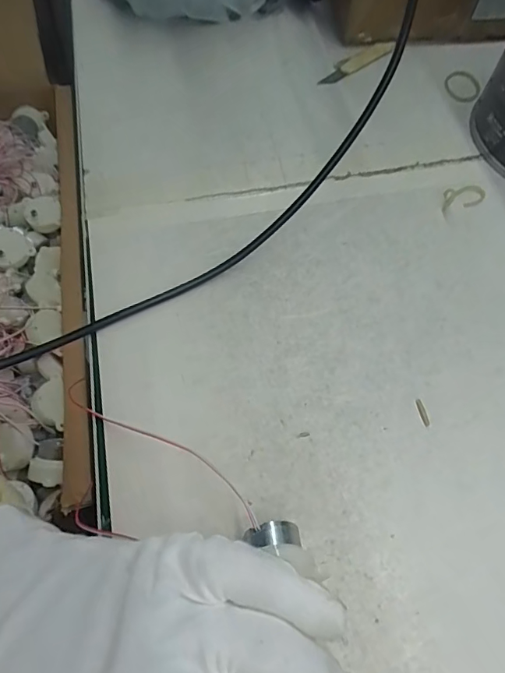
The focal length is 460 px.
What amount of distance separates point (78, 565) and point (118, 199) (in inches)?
8.63

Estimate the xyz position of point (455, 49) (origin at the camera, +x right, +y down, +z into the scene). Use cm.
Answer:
(16.3, -23.1, 37.1)

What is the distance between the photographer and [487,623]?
0.195 m

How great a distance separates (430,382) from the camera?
0.244 m

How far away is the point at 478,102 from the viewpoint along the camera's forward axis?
0.336 m

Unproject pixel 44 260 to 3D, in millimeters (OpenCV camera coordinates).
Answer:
(-174, -64, 387)

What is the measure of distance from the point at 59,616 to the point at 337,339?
17.6cm

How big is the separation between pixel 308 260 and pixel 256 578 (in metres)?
0.175

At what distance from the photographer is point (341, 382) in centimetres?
24.2

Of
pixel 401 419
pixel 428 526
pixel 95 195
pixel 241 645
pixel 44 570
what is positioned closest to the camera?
pixel 241 645

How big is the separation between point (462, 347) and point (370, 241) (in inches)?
3.24

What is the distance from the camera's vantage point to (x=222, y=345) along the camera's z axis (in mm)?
251

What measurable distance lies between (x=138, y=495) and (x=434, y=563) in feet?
0.447

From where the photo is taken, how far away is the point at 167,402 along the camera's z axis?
0.781 feet

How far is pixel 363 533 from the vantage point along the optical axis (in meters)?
0.209

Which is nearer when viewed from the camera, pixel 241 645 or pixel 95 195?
pixel 241 645

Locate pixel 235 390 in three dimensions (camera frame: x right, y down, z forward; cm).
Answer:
(-0.9, 2.8, 24.1)

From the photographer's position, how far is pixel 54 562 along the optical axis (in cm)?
17.7

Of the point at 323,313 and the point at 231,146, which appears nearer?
the point at 323,313

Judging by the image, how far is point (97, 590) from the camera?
0.539ft

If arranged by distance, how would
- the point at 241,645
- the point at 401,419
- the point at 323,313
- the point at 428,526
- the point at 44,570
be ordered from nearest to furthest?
the point at 241,645
the point at 44,570
the point at 428,526
the point at 401,419
the point at 323,313

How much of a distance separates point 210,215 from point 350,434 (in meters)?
0.159

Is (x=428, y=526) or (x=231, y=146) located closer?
(x=428, y=526)
